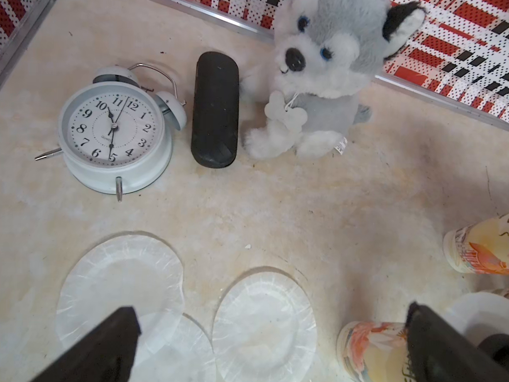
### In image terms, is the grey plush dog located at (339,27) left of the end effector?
no

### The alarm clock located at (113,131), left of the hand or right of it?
left

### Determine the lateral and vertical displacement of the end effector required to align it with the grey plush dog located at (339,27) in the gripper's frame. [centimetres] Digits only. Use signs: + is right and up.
5.9, 7.6

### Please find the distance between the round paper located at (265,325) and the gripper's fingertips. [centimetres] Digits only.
26.0

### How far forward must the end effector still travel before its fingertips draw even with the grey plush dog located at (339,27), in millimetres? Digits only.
201

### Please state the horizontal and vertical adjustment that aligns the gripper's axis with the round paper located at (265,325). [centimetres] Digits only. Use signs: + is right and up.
-0.6, -21.5

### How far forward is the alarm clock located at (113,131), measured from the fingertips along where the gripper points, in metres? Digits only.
0.221

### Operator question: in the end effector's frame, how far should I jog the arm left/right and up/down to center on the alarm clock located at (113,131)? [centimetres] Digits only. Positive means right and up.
-17.0, -2.0

